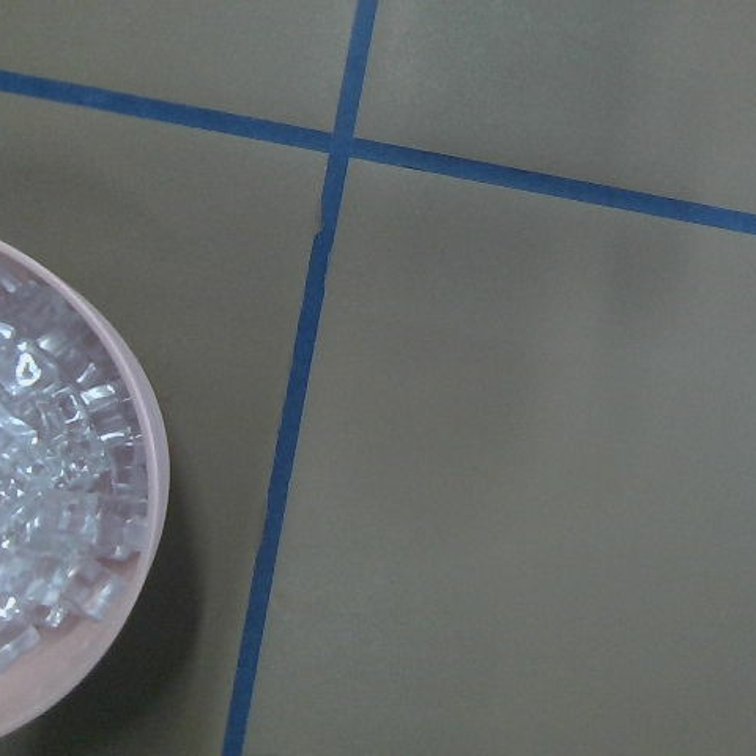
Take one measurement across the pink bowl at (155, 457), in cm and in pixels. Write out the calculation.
Actual size ≈ 15.8 cm
Edges: (51, 274), (51, 707)
Size in the image = 707 - 274 = 433 px
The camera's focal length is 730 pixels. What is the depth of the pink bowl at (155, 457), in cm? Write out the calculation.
Distance from the camera = focal length × actual size / size in the image = 730 × 15.8 / 433 = 26.6 cm
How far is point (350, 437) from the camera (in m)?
0.365
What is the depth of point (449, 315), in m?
0.366
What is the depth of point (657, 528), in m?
0.373
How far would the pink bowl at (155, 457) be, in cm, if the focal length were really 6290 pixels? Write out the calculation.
Distance from the camera = focal length × actual size / size in the image = 6290 × 15.8 / 433 = 229.5 cm
